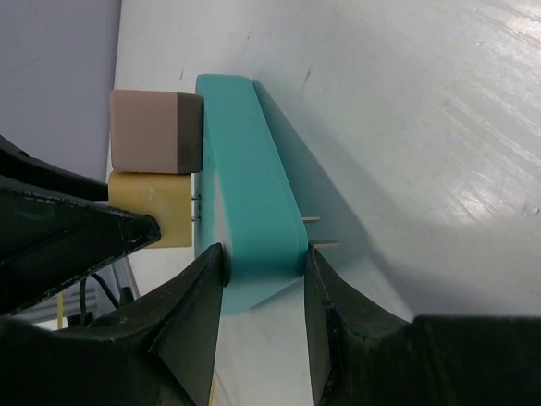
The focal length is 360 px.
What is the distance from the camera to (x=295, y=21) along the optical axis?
0.181m

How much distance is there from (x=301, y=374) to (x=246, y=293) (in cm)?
8.1

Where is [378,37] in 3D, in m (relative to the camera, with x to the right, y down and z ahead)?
(0.042, -0.065, 0.141)

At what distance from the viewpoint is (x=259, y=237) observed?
133 millimetres

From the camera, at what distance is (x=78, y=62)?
0.483 m

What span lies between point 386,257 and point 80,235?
147 millimetres

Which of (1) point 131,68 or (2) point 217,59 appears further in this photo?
(1) point 131,68

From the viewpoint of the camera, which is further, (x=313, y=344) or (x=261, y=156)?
(x=261, y=156)

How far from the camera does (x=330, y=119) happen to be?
0.166m

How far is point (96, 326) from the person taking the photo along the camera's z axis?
69 millimetres

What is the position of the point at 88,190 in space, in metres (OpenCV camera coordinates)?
(-0.102, -0.007, 0.204)

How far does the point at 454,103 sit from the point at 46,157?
588mm

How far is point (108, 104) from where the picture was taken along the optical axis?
541 mm

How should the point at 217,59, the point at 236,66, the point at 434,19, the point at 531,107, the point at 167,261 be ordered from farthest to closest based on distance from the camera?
the point at 167,261
the point at 217,59
the point at 236,66
the point at 434,19
the point at 531,107

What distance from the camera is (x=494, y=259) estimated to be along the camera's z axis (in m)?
0.111

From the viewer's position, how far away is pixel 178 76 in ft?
1.029

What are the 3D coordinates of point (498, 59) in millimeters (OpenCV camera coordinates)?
(68, -42, 106)

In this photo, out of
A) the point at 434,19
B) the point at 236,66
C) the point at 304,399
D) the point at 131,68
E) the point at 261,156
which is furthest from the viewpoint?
the point at 131,68

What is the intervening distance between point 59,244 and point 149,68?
0.832 ft

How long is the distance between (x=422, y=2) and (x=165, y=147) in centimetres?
12.9

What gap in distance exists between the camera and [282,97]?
0.195 meters

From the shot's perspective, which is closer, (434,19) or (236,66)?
(434,19)

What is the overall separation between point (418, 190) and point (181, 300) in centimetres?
9.1
